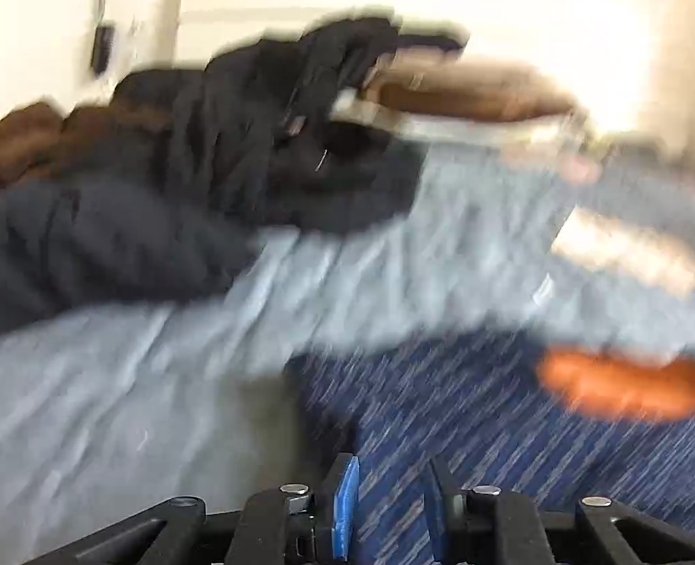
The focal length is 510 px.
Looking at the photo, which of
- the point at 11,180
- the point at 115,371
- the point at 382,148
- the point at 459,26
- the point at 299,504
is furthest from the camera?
the point at 459,26

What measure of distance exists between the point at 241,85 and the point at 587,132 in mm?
893

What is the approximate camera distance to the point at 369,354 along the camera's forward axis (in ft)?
0.968

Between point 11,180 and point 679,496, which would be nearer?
point 679,496

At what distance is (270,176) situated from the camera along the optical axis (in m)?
0.519

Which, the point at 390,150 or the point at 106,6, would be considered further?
the point at 106,6

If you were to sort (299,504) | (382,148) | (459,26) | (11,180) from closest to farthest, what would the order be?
(299,504)
(382,148)
(11,180)
(459,26)

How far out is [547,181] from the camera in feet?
2.928

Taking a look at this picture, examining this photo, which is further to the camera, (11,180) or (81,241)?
(11,180)

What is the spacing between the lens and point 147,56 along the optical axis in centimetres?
153.3

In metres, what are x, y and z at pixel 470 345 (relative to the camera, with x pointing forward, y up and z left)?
(0.314, -0.039, -0.078)

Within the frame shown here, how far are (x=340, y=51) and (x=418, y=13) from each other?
0.476m

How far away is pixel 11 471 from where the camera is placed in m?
0.212

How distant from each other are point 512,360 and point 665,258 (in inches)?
17.04

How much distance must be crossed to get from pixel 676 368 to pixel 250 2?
4.987 ft

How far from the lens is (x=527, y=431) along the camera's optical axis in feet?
0.809

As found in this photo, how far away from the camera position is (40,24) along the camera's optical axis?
4.835 ft

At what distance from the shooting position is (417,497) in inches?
8.00

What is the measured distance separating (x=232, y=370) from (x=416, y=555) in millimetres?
172

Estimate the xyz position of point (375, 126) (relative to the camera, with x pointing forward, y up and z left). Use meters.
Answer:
(0.527, 0.167, -0.028)

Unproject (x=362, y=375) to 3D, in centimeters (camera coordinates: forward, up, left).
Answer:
(26.9, -5.0, -0.8)

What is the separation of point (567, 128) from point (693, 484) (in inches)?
46.43

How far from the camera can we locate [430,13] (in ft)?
4.547
